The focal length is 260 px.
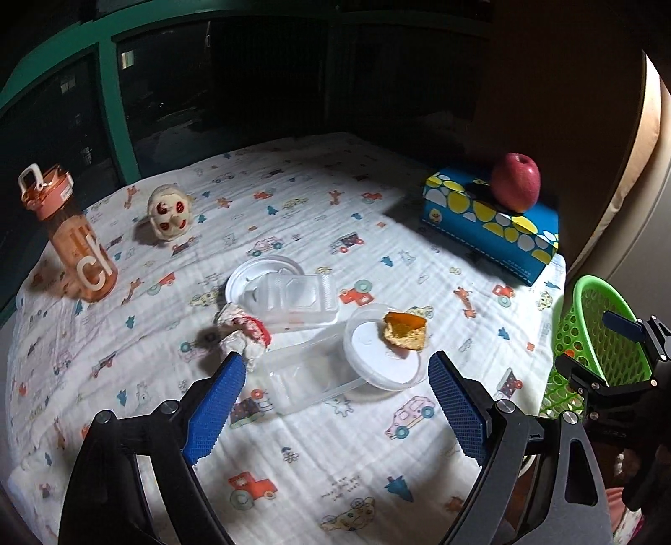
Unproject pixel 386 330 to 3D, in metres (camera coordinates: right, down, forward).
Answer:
(0.052, 0.045, 0.252)

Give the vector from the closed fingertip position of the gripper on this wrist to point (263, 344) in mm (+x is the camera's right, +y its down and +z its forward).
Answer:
(-63, 17, 88)

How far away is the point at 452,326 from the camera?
27.8 cm

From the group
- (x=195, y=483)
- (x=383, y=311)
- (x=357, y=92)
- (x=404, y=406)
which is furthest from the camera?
(x=357, y=92)

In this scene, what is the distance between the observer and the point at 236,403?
0.706 feet

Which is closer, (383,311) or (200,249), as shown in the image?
(383,311)

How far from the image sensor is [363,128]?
0.706 metres

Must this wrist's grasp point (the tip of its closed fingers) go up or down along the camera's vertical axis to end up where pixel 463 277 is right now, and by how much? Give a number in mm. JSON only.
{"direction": "up", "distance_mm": 46}

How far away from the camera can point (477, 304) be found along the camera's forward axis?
0.298m

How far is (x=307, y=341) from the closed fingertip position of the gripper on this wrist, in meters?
0.139

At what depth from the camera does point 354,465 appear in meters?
0.182

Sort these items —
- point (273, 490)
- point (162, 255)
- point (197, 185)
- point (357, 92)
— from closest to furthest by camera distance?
1. point (273, 490)
2. point (162, 255)
3. point (197, 185)
4. point (357, 92)

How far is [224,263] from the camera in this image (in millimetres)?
333

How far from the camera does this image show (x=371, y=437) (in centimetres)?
20.0

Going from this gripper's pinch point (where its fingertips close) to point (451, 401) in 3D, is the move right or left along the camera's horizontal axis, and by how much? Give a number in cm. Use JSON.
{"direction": "right", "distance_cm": 4.6}

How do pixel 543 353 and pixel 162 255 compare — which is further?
pixel 162 255

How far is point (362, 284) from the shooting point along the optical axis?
31.9 cm

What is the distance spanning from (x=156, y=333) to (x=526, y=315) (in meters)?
0.479

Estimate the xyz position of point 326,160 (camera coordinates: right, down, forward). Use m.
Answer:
(-0.021, -0.301, 0.572)

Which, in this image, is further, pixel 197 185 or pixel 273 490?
pixel 197 185

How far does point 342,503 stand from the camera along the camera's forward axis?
158 mm

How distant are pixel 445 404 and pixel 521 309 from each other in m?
0.289

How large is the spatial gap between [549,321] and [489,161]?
317mm

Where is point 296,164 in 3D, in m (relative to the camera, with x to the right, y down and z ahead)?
(-0.089, -0.281, 0.552)

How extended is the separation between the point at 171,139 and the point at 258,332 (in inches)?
20.47

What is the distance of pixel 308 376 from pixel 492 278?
0.945ft

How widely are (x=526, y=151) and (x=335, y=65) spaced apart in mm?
591
